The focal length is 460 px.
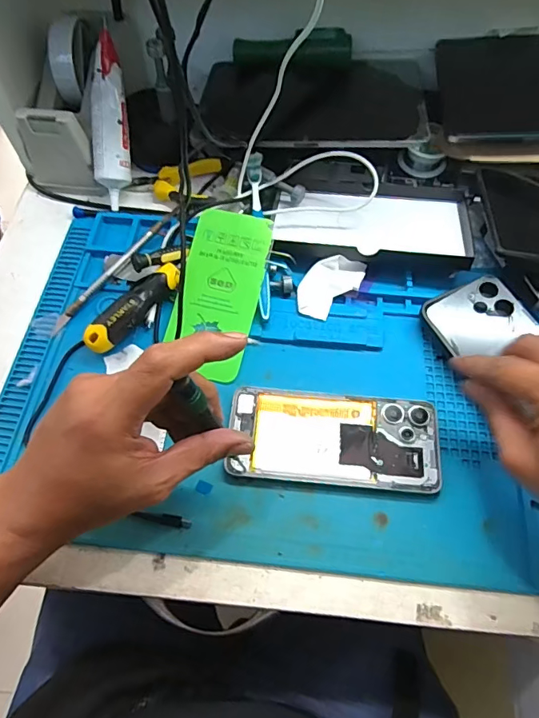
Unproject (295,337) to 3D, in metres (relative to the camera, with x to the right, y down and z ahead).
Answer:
(0.023, -0.019, 0.416)

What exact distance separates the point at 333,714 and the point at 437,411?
11.80 inches

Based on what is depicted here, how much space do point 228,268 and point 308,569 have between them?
0.262 meters

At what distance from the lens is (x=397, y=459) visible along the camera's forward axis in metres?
0.360

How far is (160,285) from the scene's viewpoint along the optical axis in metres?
0.419

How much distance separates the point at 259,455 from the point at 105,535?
0.130 metres

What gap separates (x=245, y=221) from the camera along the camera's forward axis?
42.9 centimetres

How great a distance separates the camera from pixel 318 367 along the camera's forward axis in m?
0.416

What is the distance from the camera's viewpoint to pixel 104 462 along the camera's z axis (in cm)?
24.5

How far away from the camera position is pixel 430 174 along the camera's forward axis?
0.517 metres

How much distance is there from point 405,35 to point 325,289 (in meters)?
0.344

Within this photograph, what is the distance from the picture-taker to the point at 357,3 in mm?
529

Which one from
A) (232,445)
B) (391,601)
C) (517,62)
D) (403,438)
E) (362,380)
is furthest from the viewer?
(517,62)

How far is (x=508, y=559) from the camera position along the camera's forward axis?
1.085 feet

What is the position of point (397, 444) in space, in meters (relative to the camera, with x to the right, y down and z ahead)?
(0.101, 0.068, 0.366)

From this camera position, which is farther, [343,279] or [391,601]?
[343,279]

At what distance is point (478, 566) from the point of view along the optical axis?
0.331 metres

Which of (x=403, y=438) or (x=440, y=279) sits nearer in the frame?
(x=403, y=438)

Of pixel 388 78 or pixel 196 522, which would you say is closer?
pixel 196 522

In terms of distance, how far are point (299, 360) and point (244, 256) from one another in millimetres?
110

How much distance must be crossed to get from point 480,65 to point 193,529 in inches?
23.30

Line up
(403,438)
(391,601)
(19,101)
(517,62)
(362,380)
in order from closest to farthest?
(391,601)
(403,438)
(362,380)
(19,101)
(517,62)

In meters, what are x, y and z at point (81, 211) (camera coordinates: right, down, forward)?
(-0.201, -0.157, 0.490)
